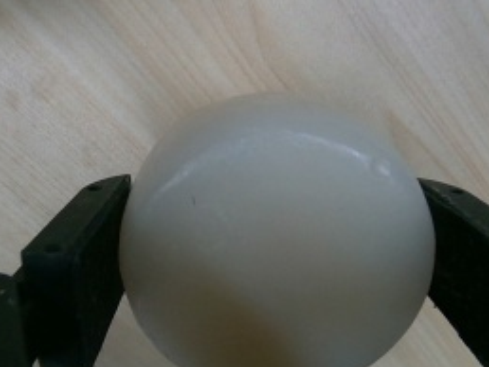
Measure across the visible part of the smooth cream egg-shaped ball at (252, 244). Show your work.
Real span ≈ 6.2 cm
Endpoints: (122, 244), (433, 244)
Apparent span = 433 - 122 = 311 px
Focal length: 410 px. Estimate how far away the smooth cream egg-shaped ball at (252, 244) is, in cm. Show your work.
Distance = focal length * real span / apparent span = 410 * 6.2 / 311 = 8.2 cm
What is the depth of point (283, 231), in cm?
7.7
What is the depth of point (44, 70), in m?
0.129
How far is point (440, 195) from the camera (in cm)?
8.9
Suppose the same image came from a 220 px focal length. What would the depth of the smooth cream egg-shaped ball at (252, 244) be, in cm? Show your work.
Distance = focal length * real span / apparent span = 220 * 6.2 / 311 = 4.4 cm
